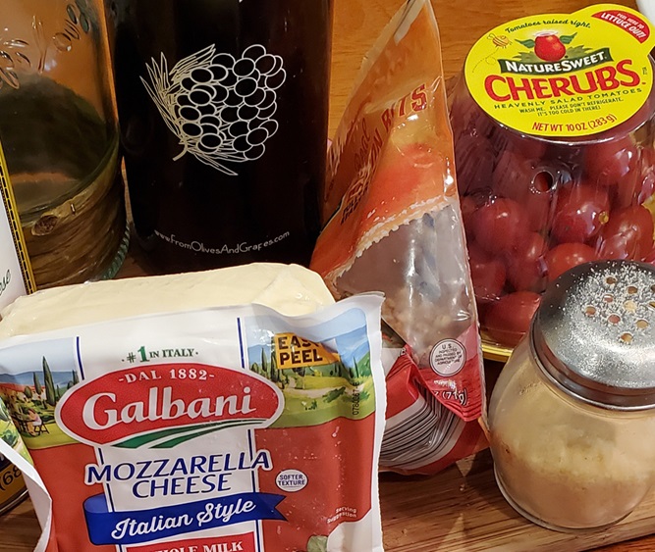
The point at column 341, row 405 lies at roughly 0.511 m from the camera.
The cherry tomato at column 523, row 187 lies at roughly 0.619 m from the camera.
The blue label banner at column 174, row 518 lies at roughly 0.534 m from the camera.
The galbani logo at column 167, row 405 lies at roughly 0.503 m from the camera.
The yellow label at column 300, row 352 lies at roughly 0.501 m from the camera.
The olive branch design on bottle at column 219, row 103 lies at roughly 0.562 m from the camera.
